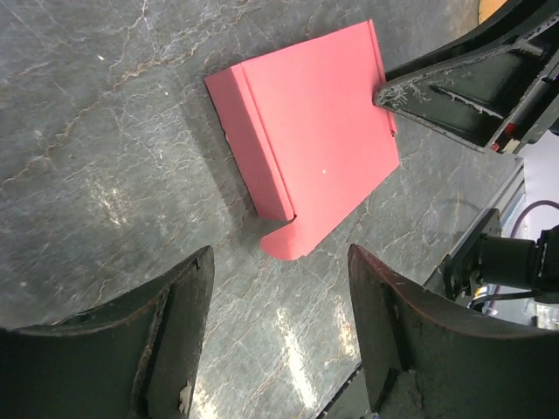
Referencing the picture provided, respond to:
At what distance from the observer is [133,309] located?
0.268 feet

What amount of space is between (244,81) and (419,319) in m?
0.126

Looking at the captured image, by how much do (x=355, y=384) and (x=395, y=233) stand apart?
13.3 centimetres

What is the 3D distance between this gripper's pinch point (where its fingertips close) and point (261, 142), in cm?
5.5

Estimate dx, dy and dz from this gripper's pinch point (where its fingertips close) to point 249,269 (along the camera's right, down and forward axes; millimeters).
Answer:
(-18, 14, 47)

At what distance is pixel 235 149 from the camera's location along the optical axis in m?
0.180

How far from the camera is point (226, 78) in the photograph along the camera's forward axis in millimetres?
156

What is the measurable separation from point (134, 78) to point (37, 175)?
0.183ft

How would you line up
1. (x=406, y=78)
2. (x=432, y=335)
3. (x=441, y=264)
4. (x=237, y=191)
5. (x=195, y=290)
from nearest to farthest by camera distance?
1. (x=432, y=335)
2. (x=195, y=290)
3. (x=237, y=191)
4. (x=406, y=78)
5. (x=441, y=264)

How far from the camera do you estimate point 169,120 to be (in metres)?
0.159

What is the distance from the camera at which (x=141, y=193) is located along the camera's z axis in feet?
0.496

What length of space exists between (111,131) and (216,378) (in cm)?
13.5

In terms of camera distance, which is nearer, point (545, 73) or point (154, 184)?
point (154, 184)

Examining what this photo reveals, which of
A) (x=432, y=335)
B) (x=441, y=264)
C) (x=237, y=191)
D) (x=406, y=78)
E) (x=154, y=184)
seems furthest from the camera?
(x=441, y=264)

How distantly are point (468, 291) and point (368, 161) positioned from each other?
11.16 inches

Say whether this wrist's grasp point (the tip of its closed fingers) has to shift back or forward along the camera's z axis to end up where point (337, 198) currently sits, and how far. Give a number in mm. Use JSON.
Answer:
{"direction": "forward", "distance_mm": 58}

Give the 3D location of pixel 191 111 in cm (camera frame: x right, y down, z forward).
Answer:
(-4.5, -4.8, 16.6)

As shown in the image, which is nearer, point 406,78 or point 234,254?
point 234,254

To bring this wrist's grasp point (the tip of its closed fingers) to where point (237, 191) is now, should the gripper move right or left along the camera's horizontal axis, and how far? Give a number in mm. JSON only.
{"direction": "left", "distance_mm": 24}

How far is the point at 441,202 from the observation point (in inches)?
15.17

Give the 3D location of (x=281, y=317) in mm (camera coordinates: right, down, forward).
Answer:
(-2, 67, 215)

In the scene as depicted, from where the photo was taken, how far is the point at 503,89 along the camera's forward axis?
212 mm

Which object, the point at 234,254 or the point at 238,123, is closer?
the point at 238,123

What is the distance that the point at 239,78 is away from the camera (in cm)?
15.4

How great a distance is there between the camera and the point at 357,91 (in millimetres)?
218

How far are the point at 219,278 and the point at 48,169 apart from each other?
0.304 feet

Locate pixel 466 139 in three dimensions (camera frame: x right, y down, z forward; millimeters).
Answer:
(120, -47, 225)
